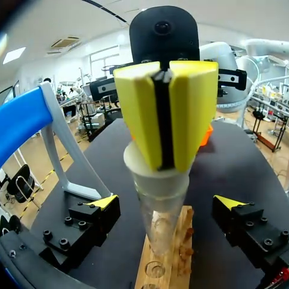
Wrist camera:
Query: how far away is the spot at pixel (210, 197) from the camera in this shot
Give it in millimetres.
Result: Approximately 244 millimetres.
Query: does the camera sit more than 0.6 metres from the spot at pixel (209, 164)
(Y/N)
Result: N.
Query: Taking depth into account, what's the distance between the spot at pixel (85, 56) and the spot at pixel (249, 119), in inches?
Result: About 282.7 inches, straight-line.
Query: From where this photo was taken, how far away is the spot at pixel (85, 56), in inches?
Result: Around 184.9 inches.
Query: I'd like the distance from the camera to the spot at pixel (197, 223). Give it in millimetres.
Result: Roughly 198 millimetres from the viewpoint.
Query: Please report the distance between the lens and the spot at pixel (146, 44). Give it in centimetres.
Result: It's roughly 9.6 centimetres from the lens.
